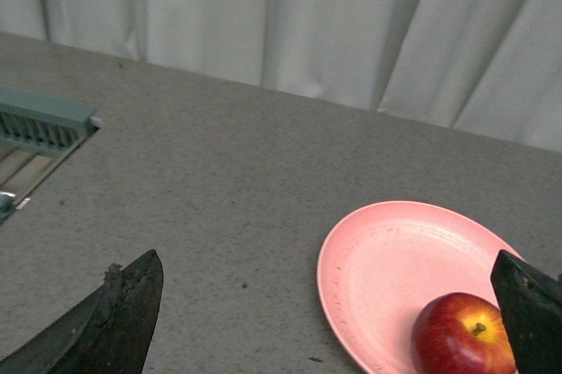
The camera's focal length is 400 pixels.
Which way should the apple be pushed to move it toward the nearest side edge of the photo, left or right? Answer: right
Of the right or left border of the picture, which does the apple sit nearer to? Answer: right
Which side of the plate at [397, 255] would you tap to send it toward the middle of the picture, right or left? Answer: right
To drag the plate at [397, 255] away from the centre of the photo, which way should it be pulled, left or right? Answer: right
